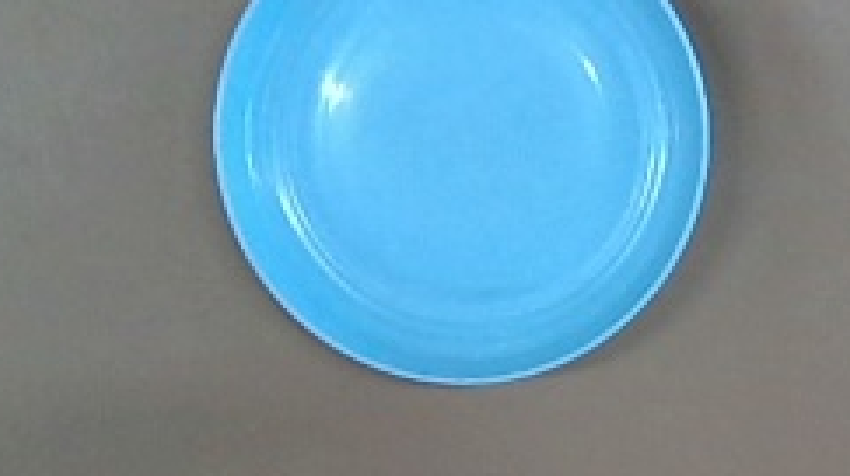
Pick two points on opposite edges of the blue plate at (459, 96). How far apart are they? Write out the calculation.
True size ≈ 19.7 cm
Edge pixels: (215, 136), (708, 136)
Size in pixels = 708 − 215 = 493 px
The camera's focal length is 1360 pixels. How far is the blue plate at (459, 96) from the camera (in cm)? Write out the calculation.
Distance from the camera = focal length × true size / size in pixels = 1360 × 19.7 / 493 = 54.3 cm
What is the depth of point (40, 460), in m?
0.582
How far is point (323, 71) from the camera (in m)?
0.552
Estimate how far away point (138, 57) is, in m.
0.562
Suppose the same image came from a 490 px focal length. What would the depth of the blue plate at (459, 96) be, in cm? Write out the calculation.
Distance from the camera = focal length × true size / size in pixels = 490 × 19.7 / 493 = 19.6 cm
